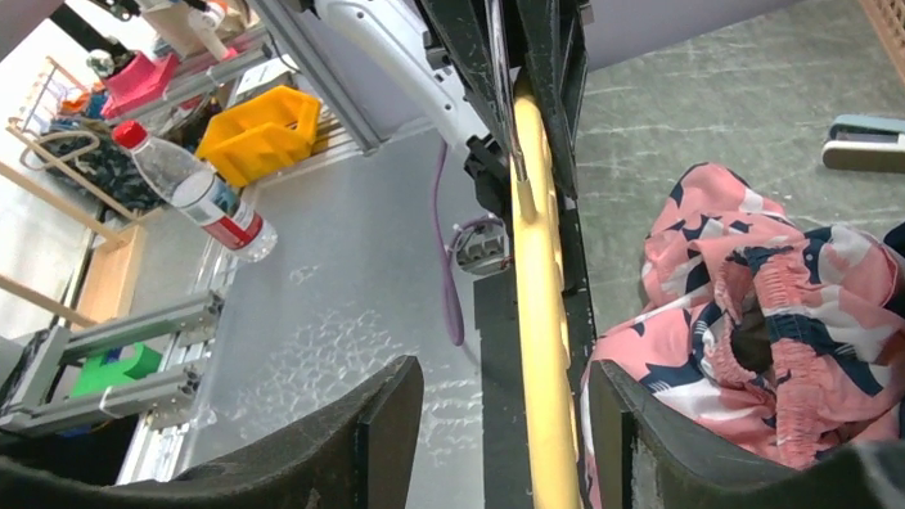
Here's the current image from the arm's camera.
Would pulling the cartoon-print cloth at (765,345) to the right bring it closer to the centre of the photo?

no

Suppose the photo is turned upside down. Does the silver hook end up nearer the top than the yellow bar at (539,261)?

no

